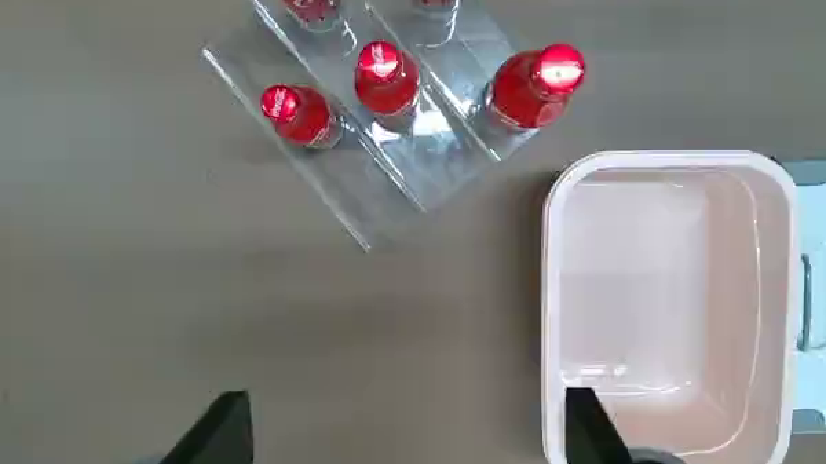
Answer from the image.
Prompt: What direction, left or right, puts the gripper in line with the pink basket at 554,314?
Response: Looks like right.

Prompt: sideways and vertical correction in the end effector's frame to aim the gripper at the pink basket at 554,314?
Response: You'd move 11.0 centimeters right and 8.4 centimeters down.

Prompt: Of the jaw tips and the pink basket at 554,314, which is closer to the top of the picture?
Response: The pink basket at 554,314 is nearer the top of the picture than the jaw tips.

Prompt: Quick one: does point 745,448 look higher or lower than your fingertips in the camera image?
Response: In the camera image, point 745,448 appears lower than the fingertips.

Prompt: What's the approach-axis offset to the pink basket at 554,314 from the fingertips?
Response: Roughly 32.9 centimeters ahead of the tips.

